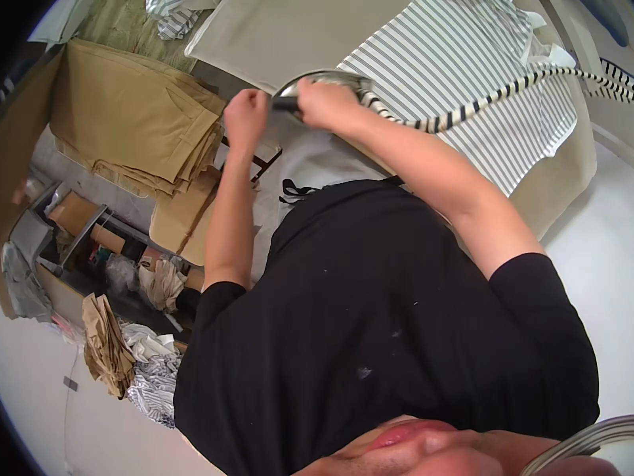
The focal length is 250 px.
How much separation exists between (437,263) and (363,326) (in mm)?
118

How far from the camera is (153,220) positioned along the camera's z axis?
76.1cm

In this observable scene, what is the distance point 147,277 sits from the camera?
4.479ft

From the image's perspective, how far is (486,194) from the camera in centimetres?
24.1

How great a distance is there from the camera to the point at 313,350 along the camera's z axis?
0.18 m

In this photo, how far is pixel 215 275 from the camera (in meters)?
0.40

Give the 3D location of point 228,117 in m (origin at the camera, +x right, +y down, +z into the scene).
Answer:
(-0.172, -0.226, 0.402)

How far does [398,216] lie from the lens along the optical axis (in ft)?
1.04

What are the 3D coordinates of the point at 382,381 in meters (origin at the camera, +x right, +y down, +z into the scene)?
(0.049, 0.114, 0.166)

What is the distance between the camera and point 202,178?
67.3cm

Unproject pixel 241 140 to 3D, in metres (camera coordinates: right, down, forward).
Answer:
(-0.138, -0.172, 0.397)

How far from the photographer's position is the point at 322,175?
497mm

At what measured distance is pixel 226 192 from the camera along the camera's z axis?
1.341ft
